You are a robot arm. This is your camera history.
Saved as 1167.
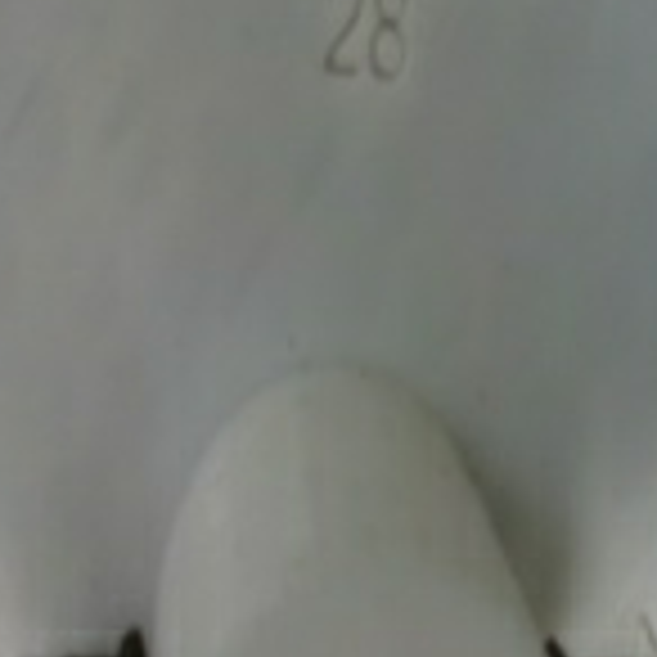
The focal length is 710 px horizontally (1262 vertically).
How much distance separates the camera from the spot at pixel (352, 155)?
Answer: Looks like 3.1 inches.
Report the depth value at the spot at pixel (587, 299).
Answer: The camera is 3.4 inches from the spot at pixel (587, 299).
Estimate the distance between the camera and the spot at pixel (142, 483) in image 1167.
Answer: The spot at pixel (142, 483) in image 1167 sits about 3.3 inches away.
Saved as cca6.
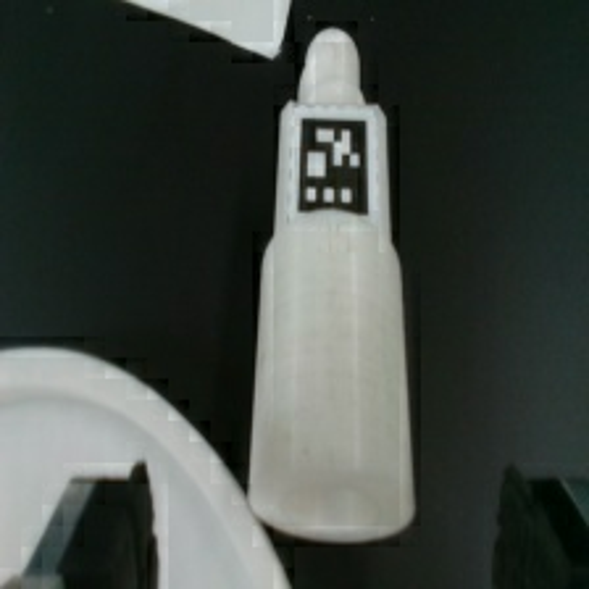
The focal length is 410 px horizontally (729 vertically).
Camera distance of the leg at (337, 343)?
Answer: The leg at (337, 343) sits about 3.8 inches away.
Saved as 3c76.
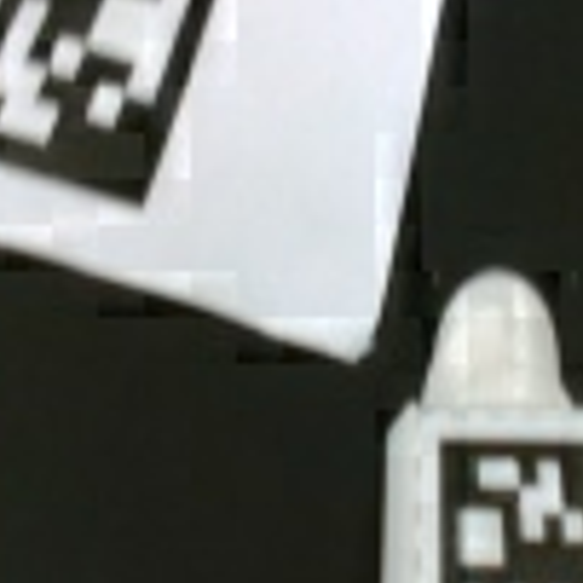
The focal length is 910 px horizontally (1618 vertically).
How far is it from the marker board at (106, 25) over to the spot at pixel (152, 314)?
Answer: I get 2.1 inches.
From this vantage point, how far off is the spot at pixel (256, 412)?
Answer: 6.3 inches, roughly.
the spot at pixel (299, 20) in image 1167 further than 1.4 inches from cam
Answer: Yes.
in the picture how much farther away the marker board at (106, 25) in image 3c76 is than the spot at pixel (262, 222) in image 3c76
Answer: It's 1.2 inches deeper.
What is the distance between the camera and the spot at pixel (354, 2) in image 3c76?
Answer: Approximately 8.0 inches.
